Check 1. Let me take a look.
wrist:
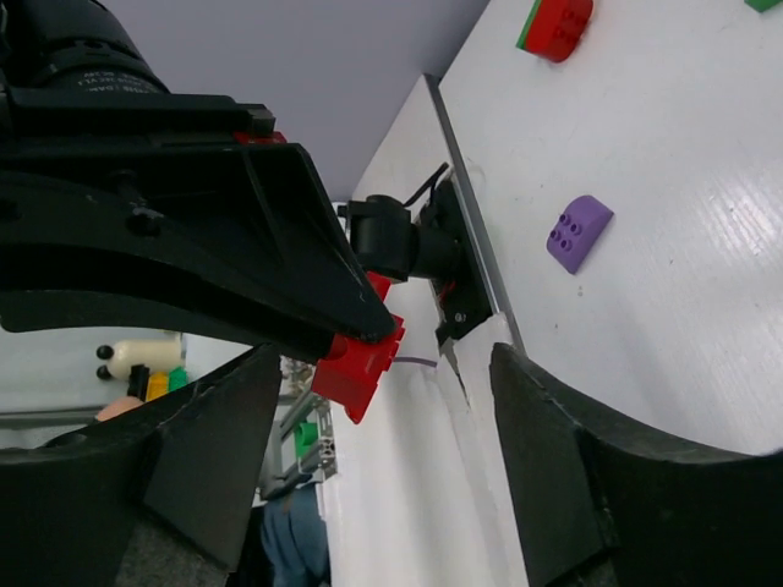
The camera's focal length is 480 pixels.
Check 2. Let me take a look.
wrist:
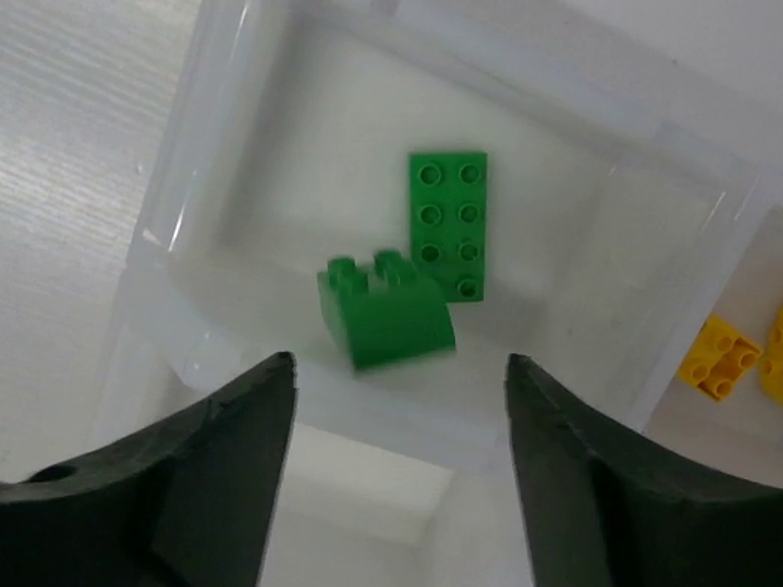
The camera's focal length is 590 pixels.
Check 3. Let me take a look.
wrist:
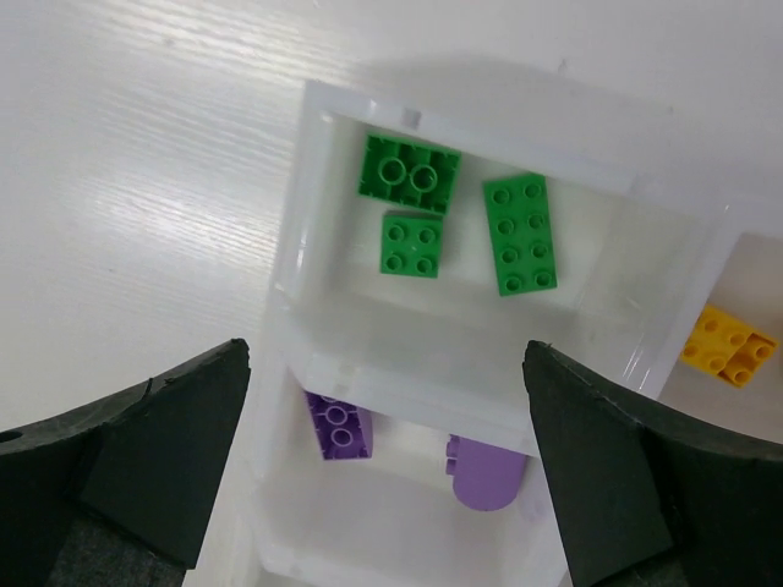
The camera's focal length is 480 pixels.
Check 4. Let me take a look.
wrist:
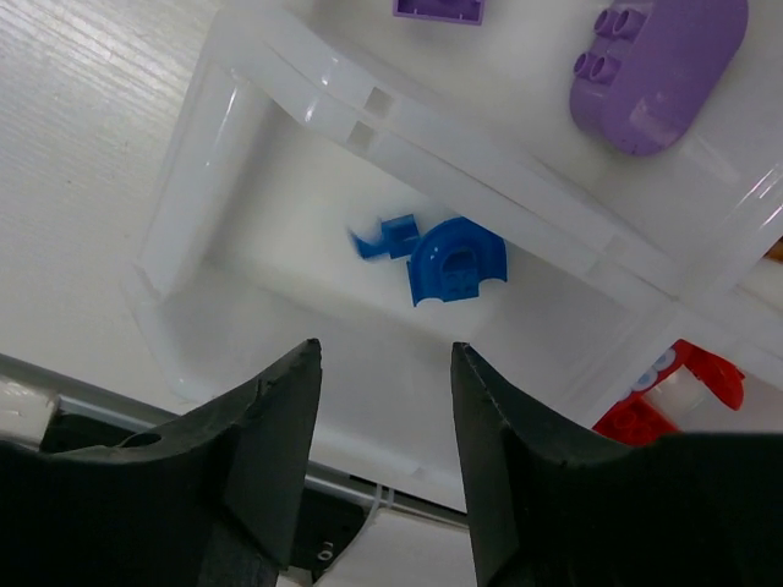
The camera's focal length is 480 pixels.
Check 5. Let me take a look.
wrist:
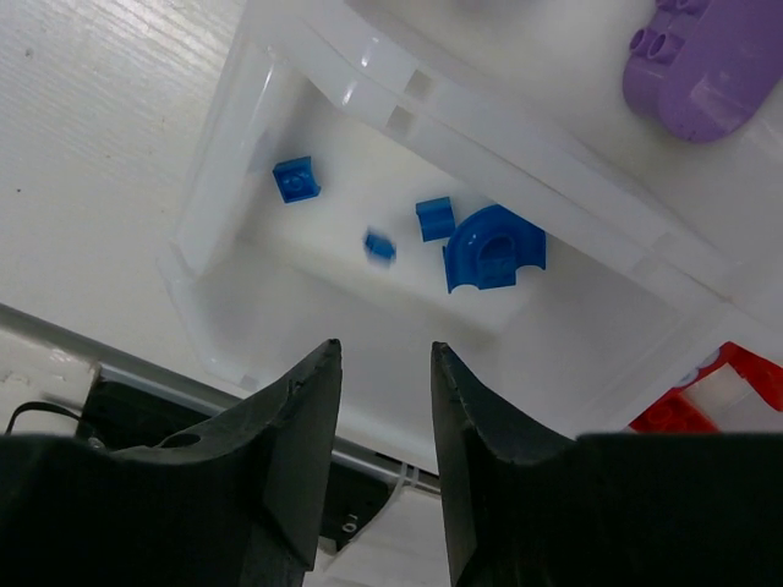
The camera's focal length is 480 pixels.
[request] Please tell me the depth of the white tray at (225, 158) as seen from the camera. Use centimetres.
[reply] 17 centimeters
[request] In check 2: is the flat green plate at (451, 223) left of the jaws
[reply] no
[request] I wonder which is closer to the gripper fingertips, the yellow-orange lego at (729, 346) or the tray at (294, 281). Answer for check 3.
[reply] the tray
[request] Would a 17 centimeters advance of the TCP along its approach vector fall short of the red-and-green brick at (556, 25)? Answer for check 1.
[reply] yes
